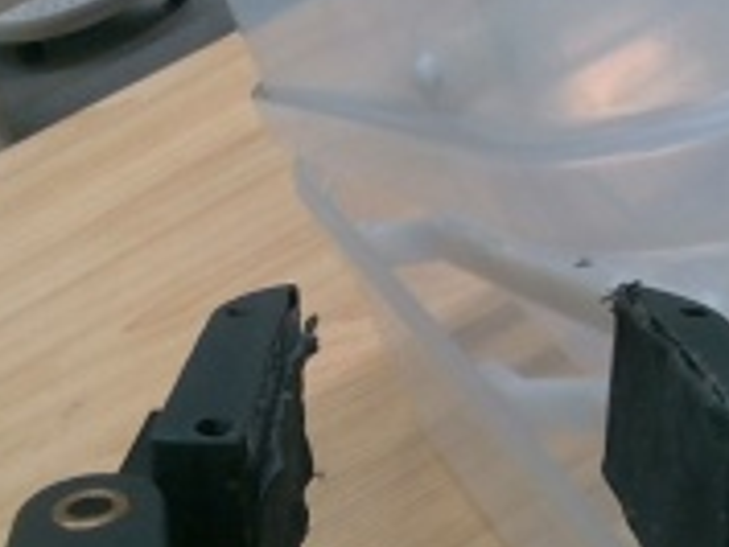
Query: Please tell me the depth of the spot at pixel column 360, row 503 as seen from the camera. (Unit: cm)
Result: Roughly 27.1 cm.
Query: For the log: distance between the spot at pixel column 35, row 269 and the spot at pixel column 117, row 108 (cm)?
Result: Just about 11.9 cm.
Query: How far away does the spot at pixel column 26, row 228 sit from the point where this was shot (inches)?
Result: Around 16.6 in.
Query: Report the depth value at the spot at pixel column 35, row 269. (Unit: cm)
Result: 39.8 cm from the camera.
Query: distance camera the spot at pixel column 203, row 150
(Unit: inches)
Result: Approximately 16.9 in.
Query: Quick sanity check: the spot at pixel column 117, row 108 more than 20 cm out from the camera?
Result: yes
